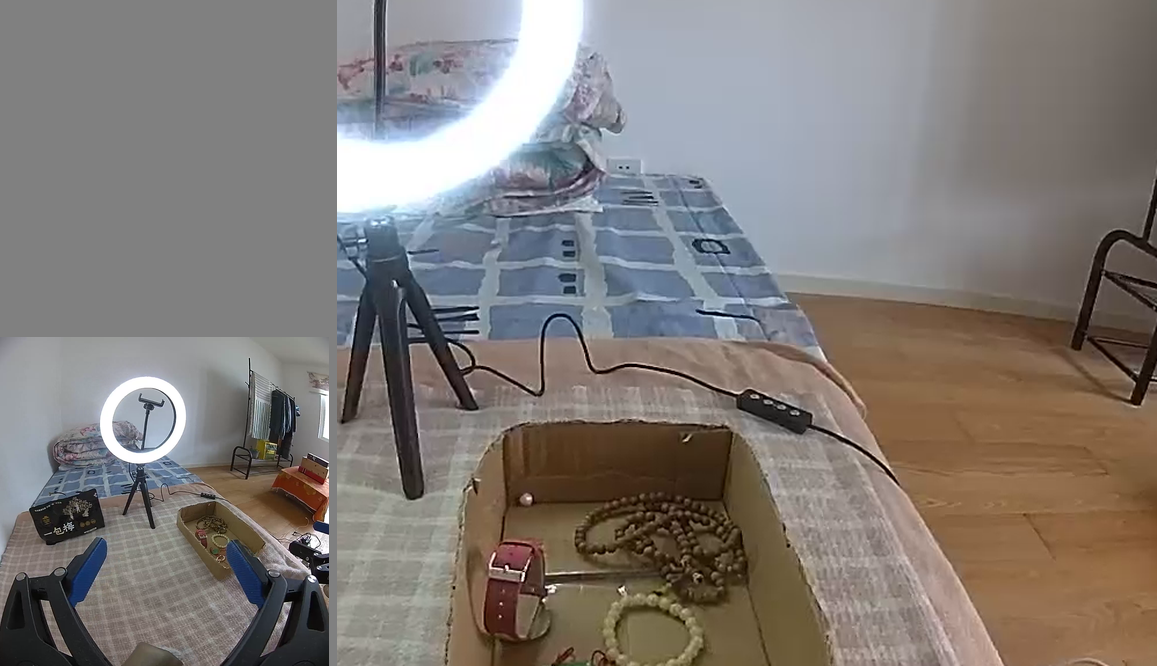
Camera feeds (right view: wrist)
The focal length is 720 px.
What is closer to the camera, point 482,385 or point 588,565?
point 588,565

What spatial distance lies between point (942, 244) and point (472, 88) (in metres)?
1.35

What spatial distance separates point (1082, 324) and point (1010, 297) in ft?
0.86

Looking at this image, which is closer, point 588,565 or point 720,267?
point 588,565

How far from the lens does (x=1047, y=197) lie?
1.98 m

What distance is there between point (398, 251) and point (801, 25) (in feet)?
4.80

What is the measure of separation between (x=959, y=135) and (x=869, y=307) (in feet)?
1.80

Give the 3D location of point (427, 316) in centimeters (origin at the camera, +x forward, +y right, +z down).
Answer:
(51.8, -24.7, -1.9)

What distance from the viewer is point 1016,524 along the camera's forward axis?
1.10 m

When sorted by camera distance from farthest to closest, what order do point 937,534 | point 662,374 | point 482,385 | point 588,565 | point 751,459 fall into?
point 937,534 > point 662,374 > point 482,385 > point 751,459 > point 588,565

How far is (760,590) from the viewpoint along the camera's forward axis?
40.1cm

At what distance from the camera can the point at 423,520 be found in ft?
1.45

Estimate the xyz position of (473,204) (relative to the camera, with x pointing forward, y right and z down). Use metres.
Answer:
(1.228, -0.487, -0.249)

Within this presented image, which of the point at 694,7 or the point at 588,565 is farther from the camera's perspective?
the point at 694,7

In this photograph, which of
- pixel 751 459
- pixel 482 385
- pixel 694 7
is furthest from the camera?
pixel 694 7

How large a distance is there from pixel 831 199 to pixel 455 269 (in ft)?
3.76

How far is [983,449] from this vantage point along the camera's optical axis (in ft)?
4.33

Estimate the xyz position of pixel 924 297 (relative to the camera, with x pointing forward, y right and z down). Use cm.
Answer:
(203.8, 51.6, -11.5)

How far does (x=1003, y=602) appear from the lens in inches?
36.29

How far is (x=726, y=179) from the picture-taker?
1.81 metres

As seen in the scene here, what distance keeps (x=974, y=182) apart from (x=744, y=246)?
3.308 ft

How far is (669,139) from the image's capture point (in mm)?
1740

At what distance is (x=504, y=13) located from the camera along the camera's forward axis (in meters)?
1.49
